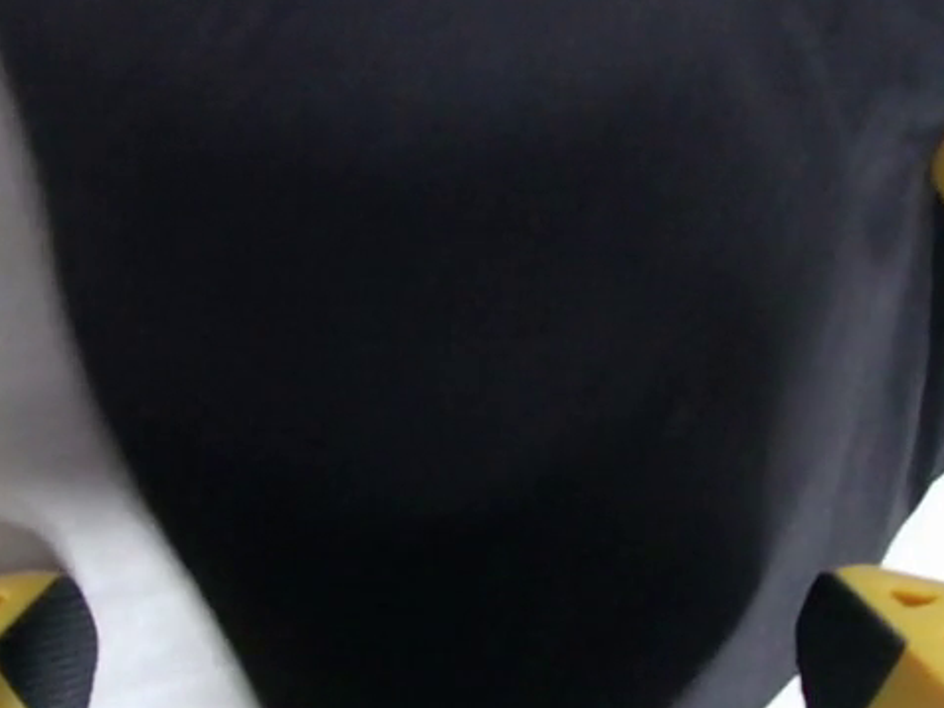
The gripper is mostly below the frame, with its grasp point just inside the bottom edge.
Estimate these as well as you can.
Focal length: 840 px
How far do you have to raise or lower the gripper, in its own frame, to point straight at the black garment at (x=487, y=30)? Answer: In gripper coordinates, the vertical delta from the gripper's pointing axis to the black garment at (x=487, y=30) is 0.062 metres up.
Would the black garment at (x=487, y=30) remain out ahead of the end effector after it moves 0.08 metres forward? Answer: No
